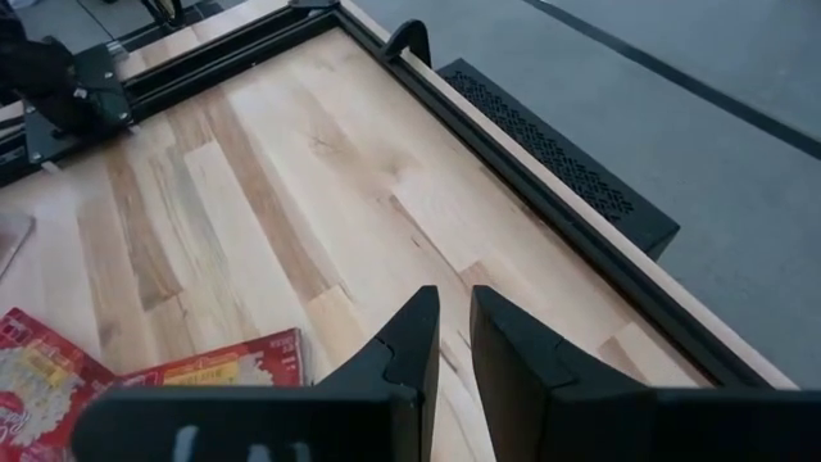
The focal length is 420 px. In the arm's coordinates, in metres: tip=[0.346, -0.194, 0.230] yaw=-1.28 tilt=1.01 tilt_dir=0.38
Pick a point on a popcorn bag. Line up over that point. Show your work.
Popcorn bag: at (53, 377)
Spot straight below the gripper: (472, 454)
Offset right in the picture ≈ -0.354 m
Offset up in the picture ≈ 0.062 m
Picture right, in the arm's axes = (cos(yaw), sin(yaw)) = (cos(-1.28), sin(-1.28)) = (0.287, -0.958)
Picture up, in the arm's axes = (-sin(yaw), cos(yaw)) = (0.958, 0.287)
Move = offset right × picture right + offset up × picture up = -0.354 × (0.287, -0.958) + 0.062 × (0.958, 0.287) = (-0.042, 0.357) m
Goal = tip + move = (0.346, -0.194) + (-0.042, 0.357) = (0.304, 0.163) m
Distance to move = √((-0.042)² + 0.357²) = 0.359 m
Lined up already (within 0.02 m)? 0.359 ≥ 0.02, so no
